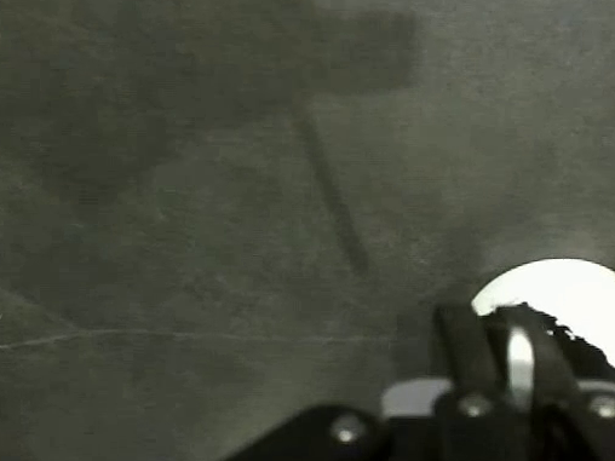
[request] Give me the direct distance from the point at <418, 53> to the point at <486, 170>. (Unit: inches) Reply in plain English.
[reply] Between the point at <418, 53> and the point at <486, 170>, the distance is 2.3 inches.
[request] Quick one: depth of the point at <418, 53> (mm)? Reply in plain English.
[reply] Measured from the camera, the point at <418, 53> is 348 millimetres away.
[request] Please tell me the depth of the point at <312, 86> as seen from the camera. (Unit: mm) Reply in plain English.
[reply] From the viewpoint of this photo, the point at <312, 86> is 358 millimetres away.
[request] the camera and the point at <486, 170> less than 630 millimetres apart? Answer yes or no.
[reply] Yes
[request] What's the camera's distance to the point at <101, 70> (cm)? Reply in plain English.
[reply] The camera sees the point at <101, 70> at a depth of 36.3 centimetres.
